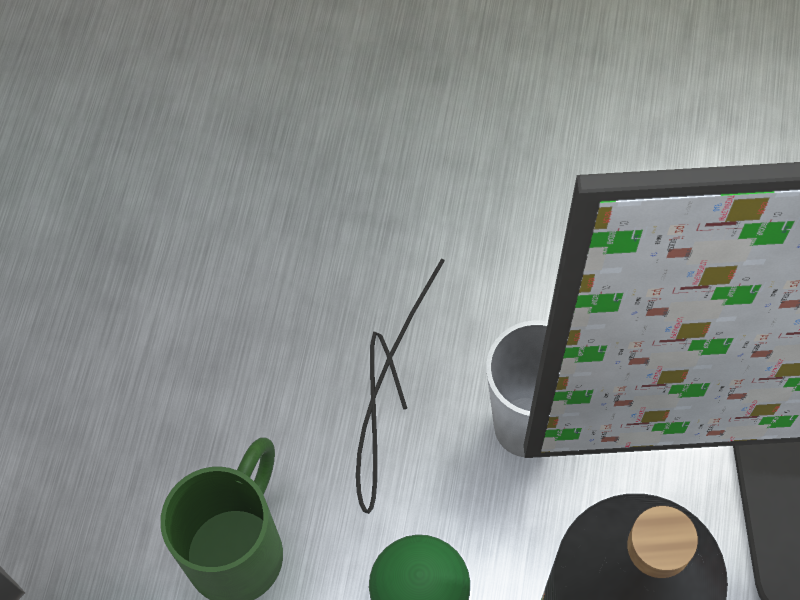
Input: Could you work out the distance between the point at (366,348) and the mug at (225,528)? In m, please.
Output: 0.165
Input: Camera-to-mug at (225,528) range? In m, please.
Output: 0.958
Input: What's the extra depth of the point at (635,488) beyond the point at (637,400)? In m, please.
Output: 0.219
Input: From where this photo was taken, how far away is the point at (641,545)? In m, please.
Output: 0.637
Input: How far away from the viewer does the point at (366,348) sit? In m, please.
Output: 1.015
